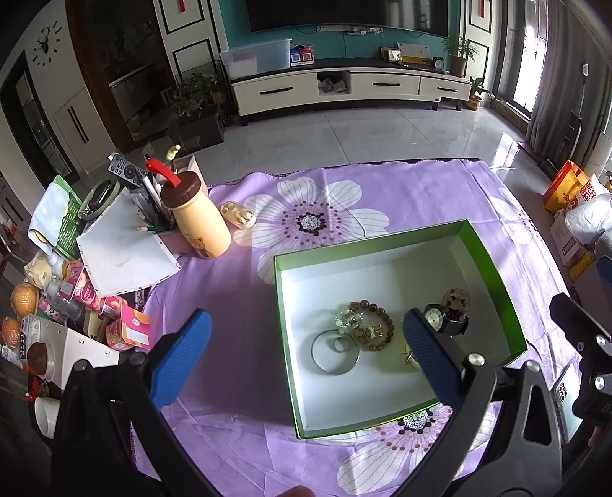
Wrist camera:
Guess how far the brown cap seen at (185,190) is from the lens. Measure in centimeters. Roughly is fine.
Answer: Roughly 27 centimeters.
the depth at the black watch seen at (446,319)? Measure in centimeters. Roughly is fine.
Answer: Roughly 22 centimeters.
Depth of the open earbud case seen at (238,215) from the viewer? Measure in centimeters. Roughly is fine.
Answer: Roughly 41 centimeters.
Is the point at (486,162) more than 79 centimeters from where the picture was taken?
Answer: Yep.
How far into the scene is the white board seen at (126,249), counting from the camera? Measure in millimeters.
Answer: Roughly 310 millimeters.
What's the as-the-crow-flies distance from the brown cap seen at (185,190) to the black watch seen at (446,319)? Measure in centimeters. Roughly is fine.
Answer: Roughly 36 centimeters.
